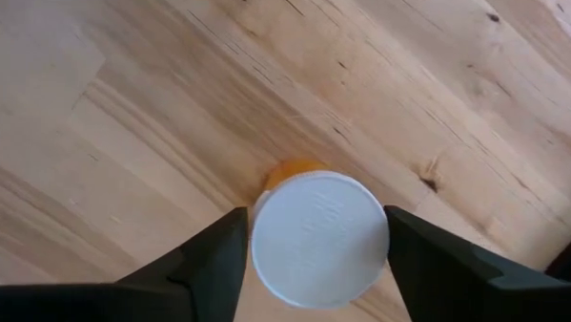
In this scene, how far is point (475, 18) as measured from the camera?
0.503 feet

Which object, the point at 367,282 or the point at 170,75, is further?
the point at 170,75

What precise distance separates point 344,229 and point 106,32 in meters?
0.14

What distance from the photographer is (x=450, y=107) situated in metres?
0.16

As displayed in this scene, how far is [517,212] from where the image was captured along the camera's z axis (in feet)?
0.56

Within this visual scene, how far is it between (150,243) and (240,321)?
0.216ft

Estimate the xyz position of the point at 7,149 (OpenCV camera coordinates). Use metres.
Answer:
(-0.135, -0.006, 0.152)

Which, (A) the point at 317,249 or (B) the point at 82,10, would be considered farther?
(B) the point at 82,10

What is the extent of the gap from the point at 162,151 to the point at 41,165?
0.06 meters

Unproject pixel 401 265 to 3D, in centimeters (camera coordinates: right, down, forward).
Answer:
(3.4, 3.0, 8.9)

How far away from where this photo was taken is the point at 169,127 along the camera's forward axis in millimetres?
154

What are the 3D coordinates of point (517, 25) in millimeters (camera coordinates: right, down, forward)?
(118, -69, 155)

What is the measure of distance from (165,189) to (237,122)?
50mm

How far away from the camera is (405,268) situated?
0.286 ft

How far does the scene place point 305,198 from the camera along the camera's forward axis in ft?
0.31

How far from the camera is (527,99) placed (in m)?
0.16

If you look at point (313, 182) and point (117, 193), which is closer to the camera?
point (313, 182)

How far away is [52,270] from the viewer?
161mm

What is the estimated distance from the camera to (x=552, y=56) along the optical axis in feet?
0.52

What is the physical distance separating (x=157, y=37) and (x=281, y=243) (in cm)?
11.5
